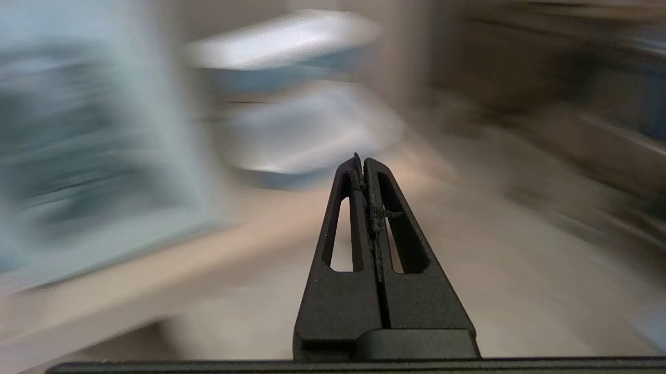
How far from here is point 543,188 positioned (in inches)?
73.62

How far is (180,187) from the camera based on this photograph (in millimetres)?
621

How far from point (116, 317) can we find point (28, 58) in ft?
1.471

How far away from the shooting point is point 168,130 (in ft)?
1.792

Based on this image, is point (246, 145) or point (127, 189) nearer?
point (127, 189)

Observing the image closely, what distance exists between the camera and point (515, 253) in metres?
1.598

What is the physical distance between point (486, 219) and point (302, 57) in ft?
4.675

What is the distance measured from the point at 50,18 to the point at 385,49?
3.449 ft

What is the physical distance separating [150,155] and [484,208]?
166.9 cm

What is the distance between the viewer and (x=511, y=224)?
67.74 inches

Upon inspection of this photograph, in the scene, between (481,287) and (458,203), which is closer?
(481,287)

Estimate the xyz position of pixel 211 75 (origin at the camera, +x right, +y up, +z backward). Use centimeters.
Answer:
(-25.3, 22.6, -69.3)

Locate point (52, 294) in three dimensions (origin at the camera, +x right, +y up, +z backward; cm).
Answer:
(-52.2, -20.1, -62.1)

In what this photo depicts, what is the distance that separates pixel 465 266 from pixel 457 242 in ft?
0.436

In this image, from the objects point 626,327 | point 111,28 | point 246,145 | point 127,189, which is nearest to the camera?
point 111,28

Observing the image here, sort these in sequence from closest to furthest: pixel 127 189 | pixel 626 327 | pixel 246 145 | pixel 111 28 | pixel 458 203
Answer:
pixel 111 28
pixel 127 189
pixel 246 145
pixel 626 327
pixel 458 203

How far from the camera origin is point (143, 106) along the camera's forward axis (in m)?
0.514

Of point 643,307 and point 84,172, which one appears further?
point 643,307

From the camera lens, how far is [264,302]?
0.897 m

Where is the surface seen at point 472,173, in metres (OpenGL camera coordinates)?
(0.810, 0.076, -2.004)

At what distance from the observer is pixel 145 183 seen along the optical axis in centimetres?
59.5

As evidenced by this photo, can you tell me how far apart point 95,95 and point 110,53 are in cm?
6.9

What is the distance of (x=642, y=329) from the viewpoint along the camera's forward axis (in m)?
1.302
